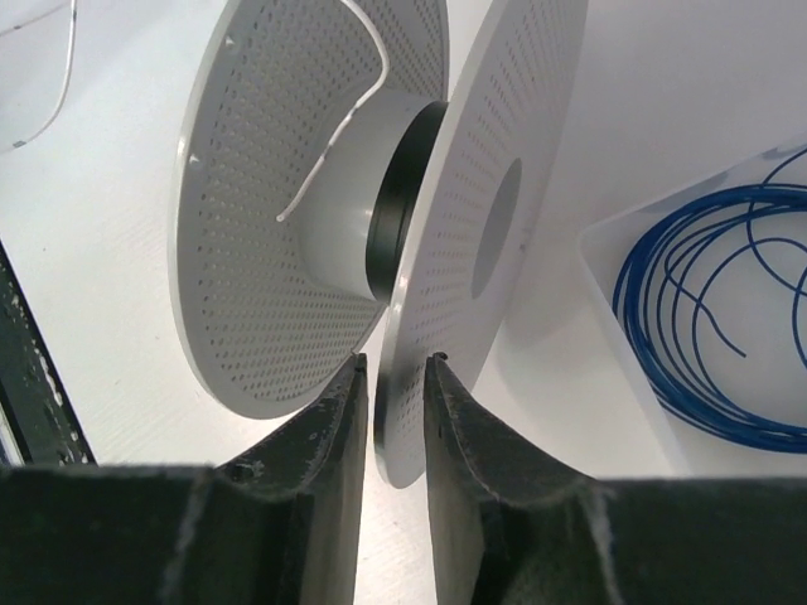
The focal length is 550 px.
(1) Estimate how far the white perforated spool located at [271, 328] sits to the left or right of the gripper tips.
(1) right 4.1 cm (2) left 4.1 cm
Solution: 2
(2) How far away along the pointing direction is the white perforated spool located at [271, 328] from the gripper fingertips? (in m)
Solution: 0.026 m.
